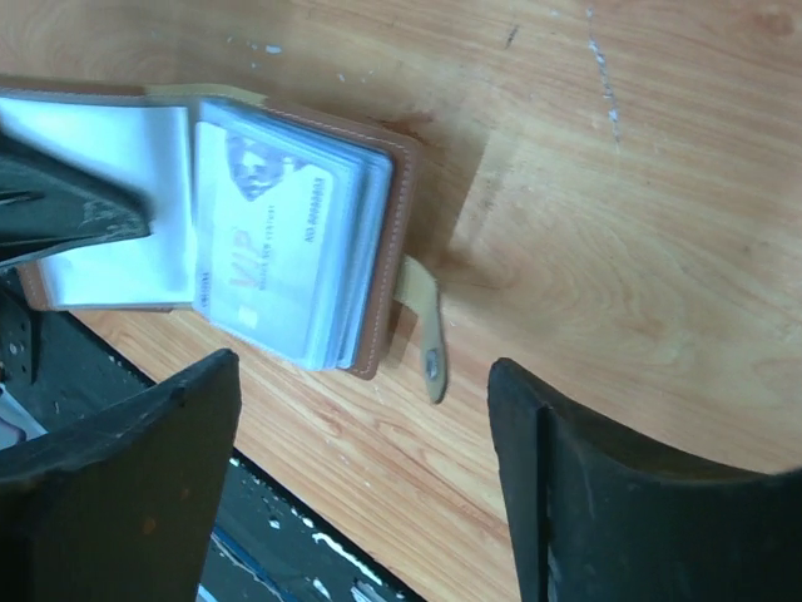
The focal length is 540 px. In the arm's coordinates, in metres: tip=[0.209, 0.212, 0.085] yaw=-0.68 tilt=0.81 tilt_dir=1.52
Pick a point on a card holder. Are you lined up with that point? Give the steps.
Card holder: pixel (402, 281)
Where the gripper would land if lowered straight down: (467, 305)
Gap right in the picture ≈ -0.025 m
Gap up in the picture ≈ 0.008 m
Picture right, in the arm's axes = (cos(yaw), sin(yaw)) = (cos(-0.68), sin(-0.68)) = (0.778, -0.629)
Picture up, in the arm's axes = (-sin(yaw), cos(yaw)) = (0.629, 0.778)
Move = gap right × picture right + gap up × picture up = -0.025 × (0.778, -0.629) + 0.008 × (0.629, 0.778) = (-0.014, 0.022) m
New position = tip + move = (0.209, 0.212) + (-0.014, 0.022) = (0.195, 0.234) m
Distance to move = √((-0.014)² + 0.022²) = 0.026 m
Lined up (within 0.02 m)? 0.026 ≥ 0.02, so no
